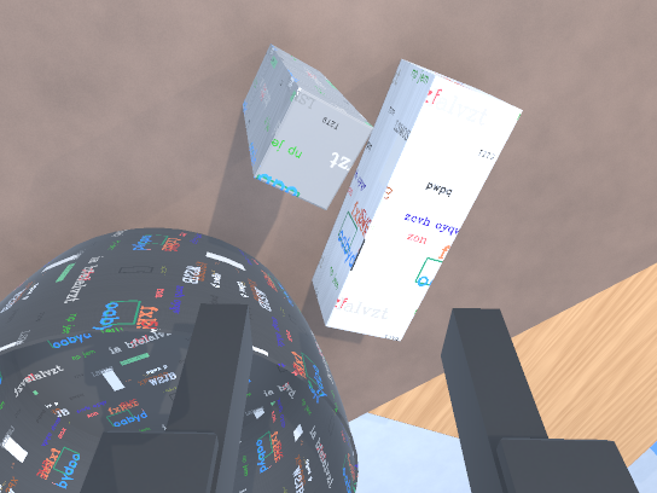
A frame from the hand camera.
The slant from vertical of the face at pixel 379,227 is 90°.
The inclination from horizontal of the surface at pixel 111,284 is 86°.
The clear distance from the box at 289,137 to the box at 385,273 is 42 millimeters.
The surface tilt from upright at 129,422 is 90°.
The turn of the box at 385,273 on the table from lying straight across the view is 69°.
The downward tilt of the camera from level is 60°.
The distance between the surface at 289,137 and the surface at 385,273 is 135 millimeters.
